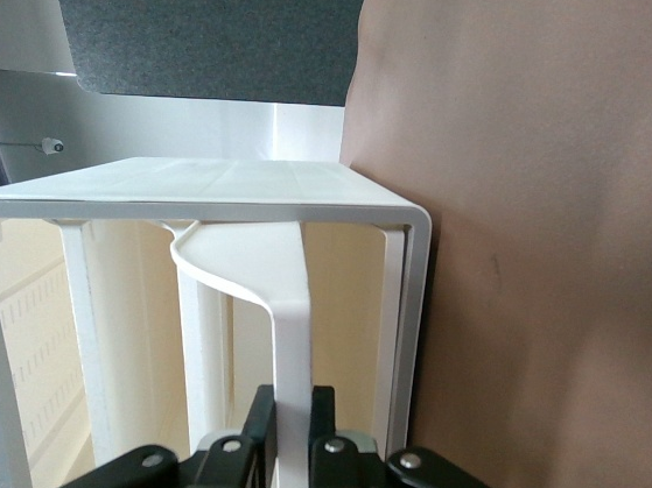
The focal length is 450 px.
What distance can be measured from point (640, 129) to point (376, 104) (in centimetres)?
37.0

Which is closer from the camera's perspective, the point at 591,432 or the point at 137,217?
the point at 591,432

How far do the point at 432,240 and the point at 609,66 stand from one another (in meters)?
0.17

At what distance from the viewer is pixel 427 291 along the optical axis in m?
0.31

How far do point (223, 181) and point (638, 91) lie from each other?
287 mm

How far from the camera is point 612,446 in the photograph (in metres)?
0.14

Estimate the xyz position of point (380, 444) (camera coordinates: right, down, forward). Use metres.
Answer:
(0.041, 0.151, 0.334)

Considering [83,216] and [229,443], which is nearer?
[229,443]

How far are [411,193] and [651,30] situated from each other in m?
0.23

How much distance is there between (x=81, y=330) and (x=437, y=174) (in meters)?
0.25

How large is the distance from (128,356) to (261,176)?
18.9 cm

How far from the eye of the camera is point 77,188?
298 millimetres

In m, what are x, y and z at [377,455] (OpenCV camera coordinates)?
(0.014, 0.057, 0.119)

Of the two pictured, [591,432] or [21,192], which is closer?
[591,432]

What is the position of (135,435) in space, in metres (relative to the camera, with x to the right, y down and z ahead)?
(-0.155, 0.156, 0.360)

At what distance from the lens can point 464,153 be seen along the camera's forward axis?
0.26 meters

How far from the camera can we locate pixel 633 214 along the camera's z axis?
13.3cm

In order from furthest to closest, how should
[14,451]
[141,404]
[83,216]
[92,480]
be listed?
1. [141,404]
2. [14,451]
3. [83,216]
4. [92,480]

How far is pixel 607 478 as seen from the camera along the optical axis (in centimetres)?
13.8

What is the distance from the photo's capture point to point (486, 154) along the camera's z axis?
9.00 inches

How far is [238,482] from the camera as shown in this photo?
99 mm

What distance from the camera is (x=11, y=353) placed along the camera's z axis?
0.30 metres

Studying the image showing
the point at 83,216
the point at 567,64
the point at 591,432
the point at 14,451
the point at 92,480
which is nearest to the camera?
the point at 92,480
